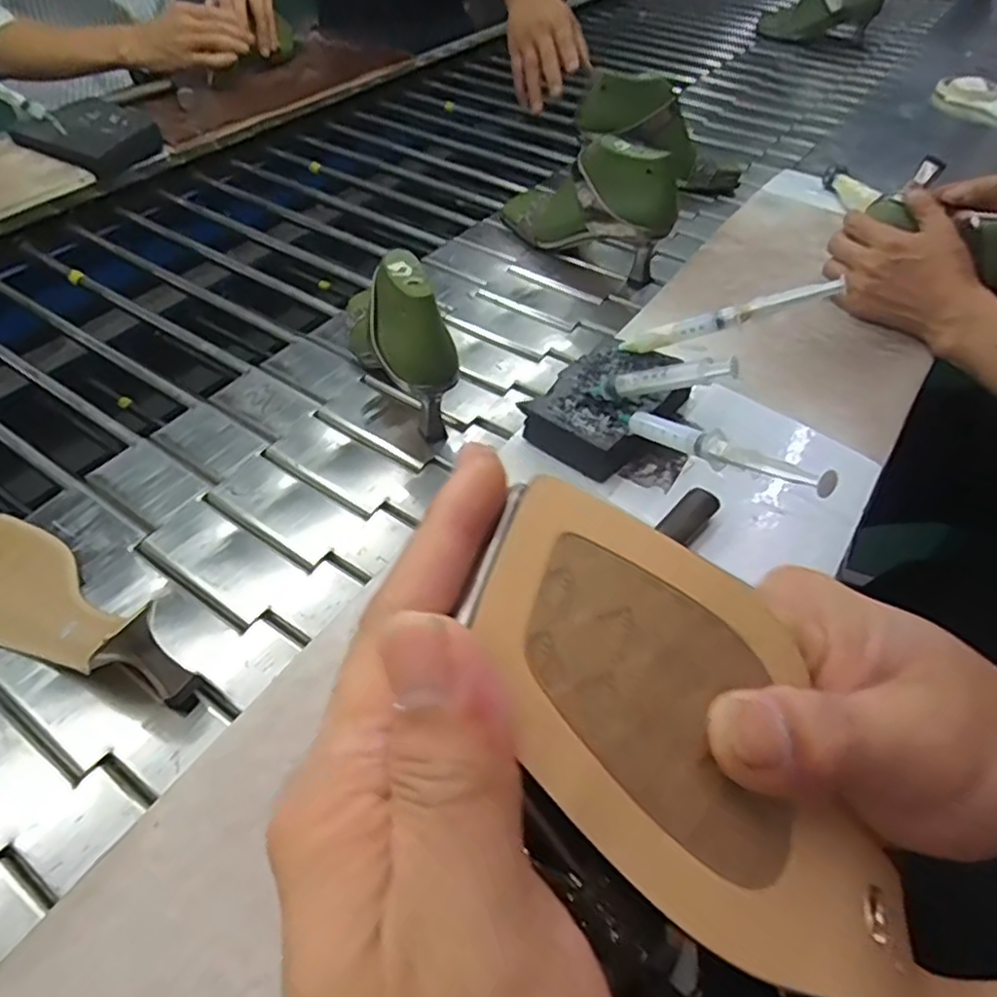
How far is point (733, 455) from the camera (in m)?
0.428
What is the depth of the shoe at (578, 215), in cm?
80.1
